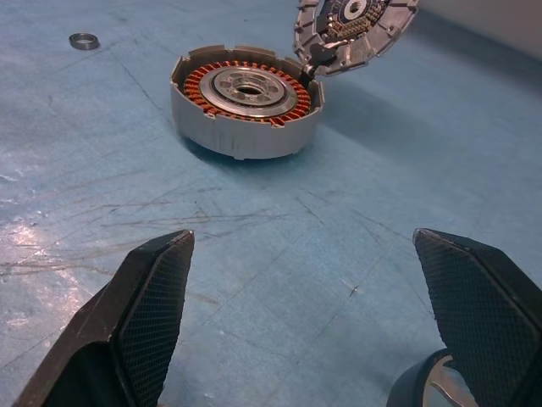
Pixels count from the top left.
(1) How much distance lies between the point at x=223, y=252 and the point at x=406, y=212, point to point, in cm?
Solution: About 11.5 centimeters.
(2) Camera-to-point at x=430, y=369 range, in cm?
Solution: 11.4 centimeters, roughly.
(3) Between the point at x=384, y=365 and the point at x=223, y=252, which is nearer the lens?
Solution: It's the point at x=384, y=365.
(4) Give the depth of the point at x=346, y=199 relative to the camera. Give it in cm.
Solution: The camera is 20.3 centimeters from the point at x=346, y=199.
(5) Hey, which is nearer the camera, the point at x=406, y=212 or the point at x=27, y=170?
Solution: Should be the point at x=27, y=170.
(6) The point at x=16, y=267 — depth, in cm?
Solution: 13.7 centimeters.
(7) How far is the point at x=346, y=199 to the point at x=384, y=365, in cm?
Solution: I get 9.5 centimeters.
